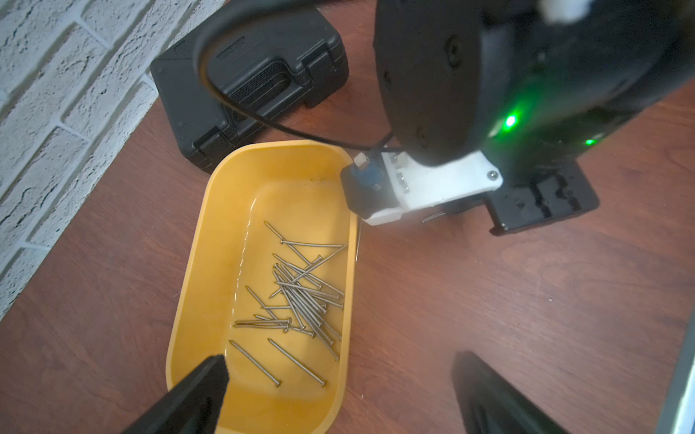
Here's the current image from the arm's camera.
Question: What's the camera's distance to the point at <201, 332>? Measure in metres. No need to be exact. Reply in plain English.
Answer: The point at <201, 332> appears at a camera distance of 0.25 m.

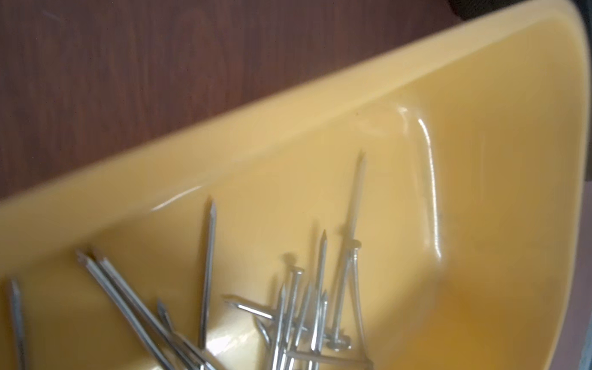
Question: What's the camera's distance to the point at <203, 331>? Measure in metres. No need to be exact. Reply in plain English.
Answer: The point at <203, 331> appears at a camera distance of 0.10 m.

